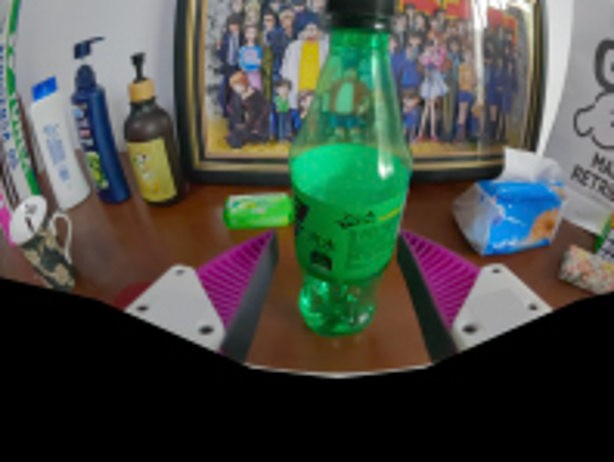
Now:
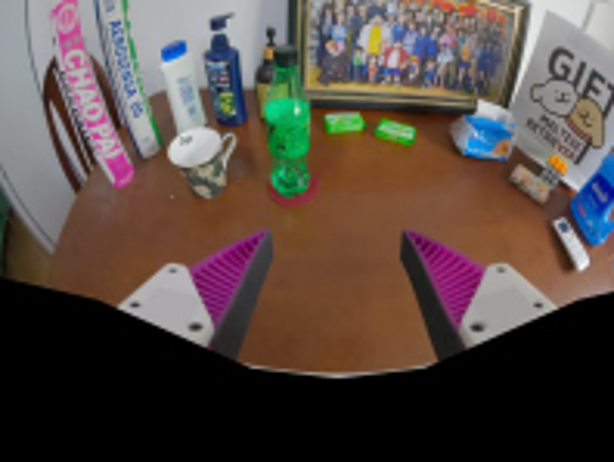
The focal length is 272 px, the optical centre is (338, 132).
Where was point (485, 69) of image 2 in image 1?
[497, 102]
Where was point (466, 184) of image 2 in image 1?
hidden
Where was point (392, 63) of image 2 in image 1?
[343, 105]
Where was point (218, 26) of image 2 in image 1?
[82, 53]
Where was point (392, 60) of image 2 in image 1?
[343, 100]
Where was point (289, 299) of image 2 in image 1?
out of view
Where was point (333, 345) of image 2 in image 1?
out of view
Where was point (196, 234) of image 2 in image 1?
out of view
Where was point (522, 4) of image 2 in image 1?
out of view
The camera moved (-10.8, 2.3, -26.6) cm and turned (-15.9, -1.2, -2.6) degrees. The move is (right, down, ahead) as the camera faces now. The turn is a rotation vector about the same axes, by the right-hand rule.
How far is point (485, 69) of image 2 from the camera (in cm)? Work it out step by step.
Match in image 1: (497, 102)
Lens distortion: too large to triangulate
Depth: about 63.6 cm
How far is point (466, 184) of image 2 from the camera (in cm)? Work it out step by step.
Match in image 1: hidden, so can't triangulate
Depth: about 49.5 cm
